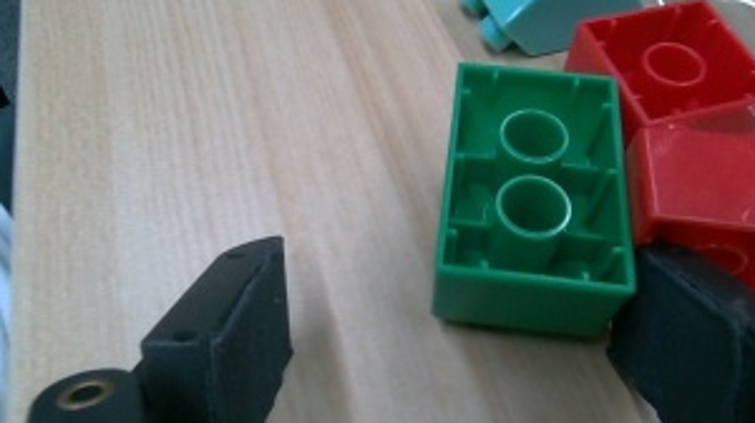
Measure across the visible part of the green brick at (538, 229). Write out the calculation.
True size ≈ 4.6 cm
Edges: (528, 329), (555, 74)
Apparent size = √((555 - 528)² + (329 - 74)²) = 256 px
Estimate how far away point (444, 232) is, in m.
0.081
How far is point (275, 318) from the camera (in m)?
0.083
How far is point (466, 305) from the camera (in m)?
0.100
